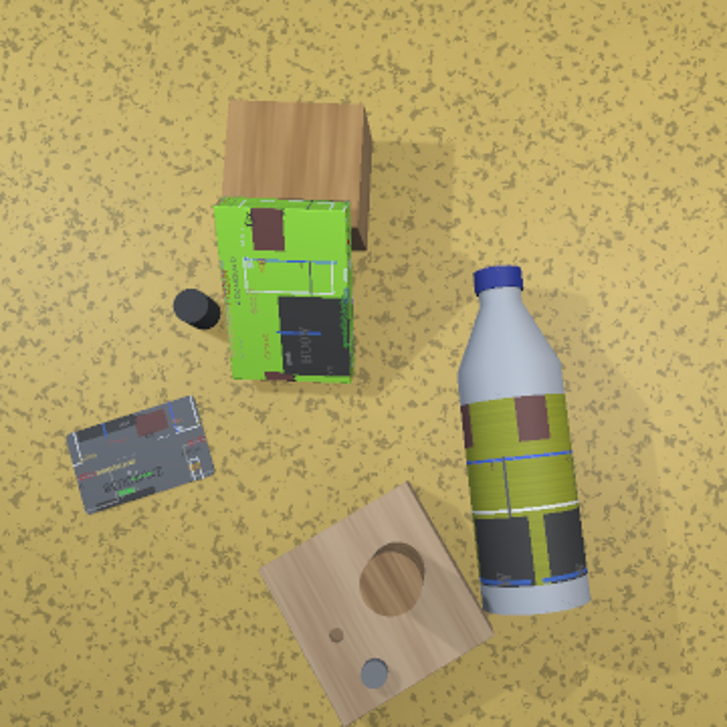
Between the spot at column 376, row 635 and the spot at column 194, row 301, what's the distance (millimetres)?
230 mm.
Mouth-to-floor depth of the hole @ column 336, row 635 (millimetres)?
7 mm.
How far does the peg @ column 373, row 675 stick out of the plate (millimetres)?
8 mm.
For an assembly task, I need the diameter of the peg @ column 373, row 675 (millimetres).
15 mm.
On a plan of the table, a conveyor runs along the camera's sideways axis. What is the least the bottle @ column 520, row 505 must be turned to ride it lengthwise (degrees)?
85°.
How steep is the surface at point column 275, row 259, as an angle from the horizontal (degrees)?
35°.
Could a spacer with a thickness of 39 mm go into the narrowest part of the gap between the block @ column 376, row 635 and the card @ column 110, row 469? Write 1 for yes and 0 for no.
1
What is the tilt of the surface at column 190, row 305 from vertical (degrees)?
90°.
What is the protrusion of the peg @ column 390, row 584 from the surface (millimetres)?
50 mm.
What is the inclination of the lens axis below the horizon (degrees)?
81°.
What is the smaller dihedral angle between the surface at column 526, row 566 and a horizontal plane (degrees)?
11°.
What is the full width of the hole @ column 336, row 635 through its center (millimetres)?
8 mm.
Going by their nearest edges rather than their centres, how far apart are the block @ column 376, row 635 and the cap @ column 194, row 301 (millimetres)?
151 mm.
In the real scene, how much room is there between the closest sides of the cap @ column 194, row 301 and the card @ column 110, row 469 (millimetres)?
43 mm.
